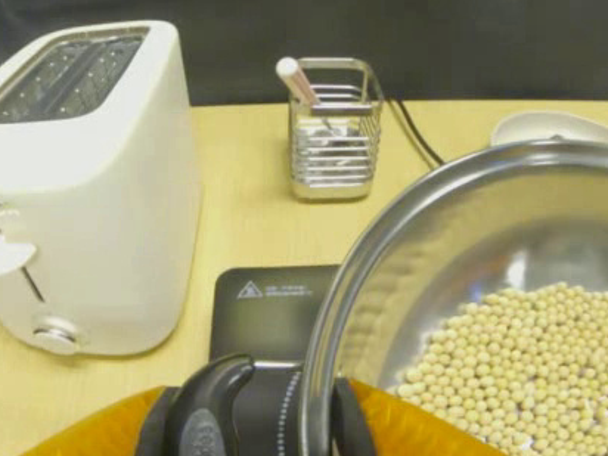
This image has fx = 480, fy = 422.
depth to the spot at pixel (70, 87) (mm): 240
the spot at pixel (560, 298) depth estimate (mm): 246
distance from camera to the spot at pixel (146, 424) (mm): 115
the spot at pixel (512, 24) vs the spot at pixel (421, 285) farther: spot at pixel (512, 24)
